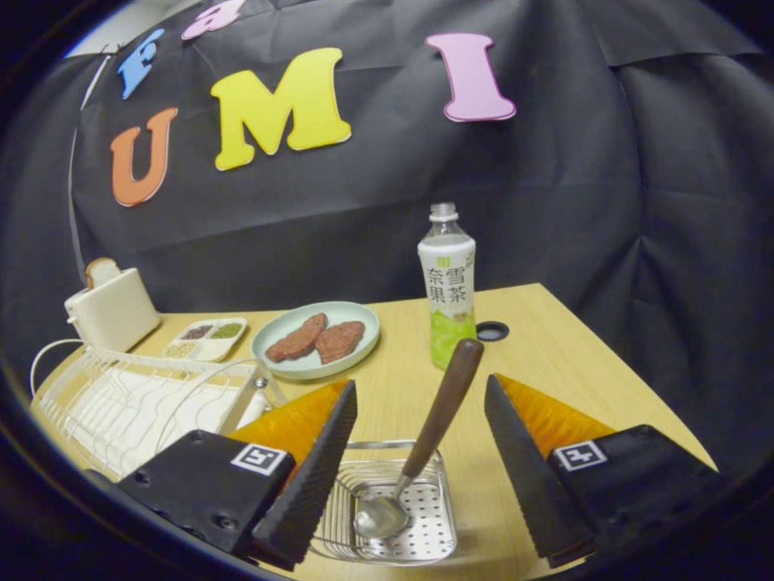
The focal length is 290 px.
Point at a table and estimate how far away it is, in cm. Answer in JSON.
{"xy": [558, 360], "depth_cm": 34.1}
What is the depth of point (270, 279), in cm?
63.4
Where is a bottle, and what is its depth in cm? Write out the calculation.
Pixel: (449, 287)
Edges: (425, 288), (474, 282)
Span in the image = sqrt((474 - 425)**2 + (288 - 282)**2) = 49 px
Actual span ~ 4.9 cm
Distance from the camera = focal length * actual span / span in the image = 290 * 4.9 / 49 = 29.0 cm
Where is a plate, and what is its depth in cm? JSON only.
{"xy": [317, 368], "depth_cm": 32.8}
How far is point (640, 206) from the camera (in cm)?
56.1
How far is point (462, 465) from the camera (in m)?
0.200
